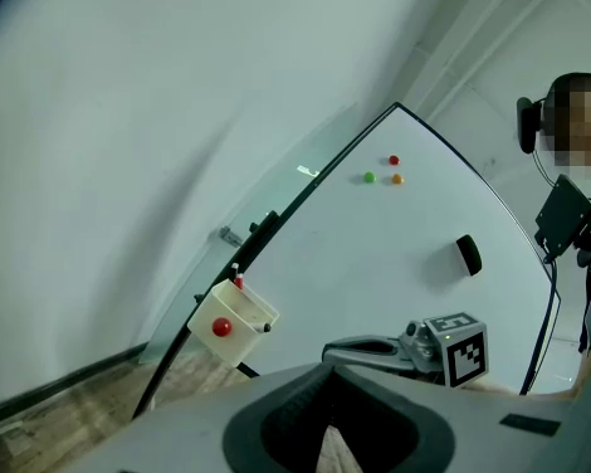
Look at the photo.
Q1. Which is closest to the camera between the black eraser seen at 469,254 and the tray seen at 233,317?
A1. tray

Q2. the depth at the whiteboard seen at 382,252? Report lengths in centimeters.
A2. 40.5

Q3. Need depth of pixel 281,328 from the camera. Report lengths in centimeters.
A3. 37.1

